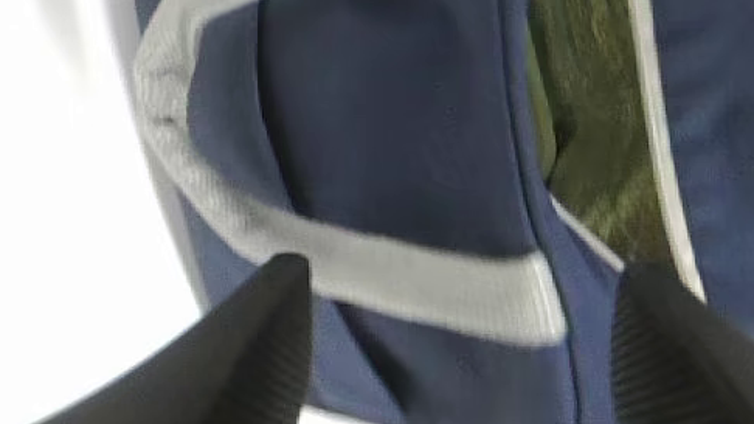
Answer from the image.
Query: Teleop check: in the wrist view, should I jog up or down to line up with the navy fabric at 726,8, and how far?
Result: 1.6 centimeters up
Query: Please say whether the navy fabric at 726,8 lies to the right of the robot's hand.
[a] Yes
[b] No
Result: a
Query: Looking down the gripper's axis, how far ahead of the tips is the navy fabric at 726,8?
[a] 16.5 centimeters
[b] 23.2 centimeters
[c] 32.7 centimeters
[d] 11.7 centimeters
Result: a
